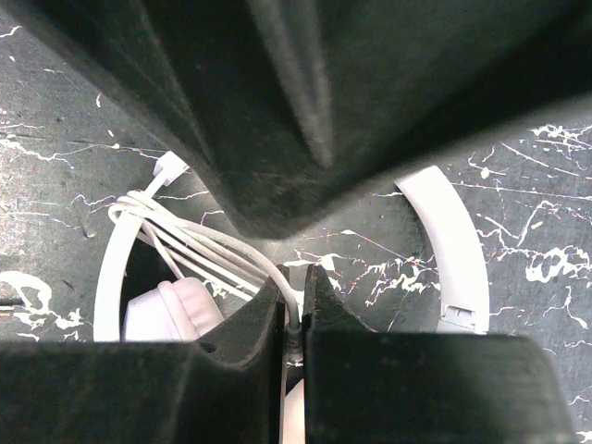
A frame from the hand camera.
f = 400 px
> I'd like to know which is nearer the camera: the spot at pixel (321, 302) or the spot at pixel (173, 143).
The spot at pixel (173, 143)
> the spot at pixel (584, 316) further than 22 cm from cam
True or false?
True
> Verify: the spot at pixel (119, 139) has smaller depth from the camera than the spot at pixel (542, 137). True or false?
True
> Does the spot at pixel (352, 123) lie farther from the camera than the spot at pixel (95, 153)? True or false?
False
> How far is the spot at pixel (119, 139) located from the spot at pixel (584, 316)? Measure in cm.
~35.4 cm
> If you measured straight from the spot at pixel (352, 123) to the spot at pixel (173, 143) with a ruler, what would you get? Measure in cm.
~3.3 cm
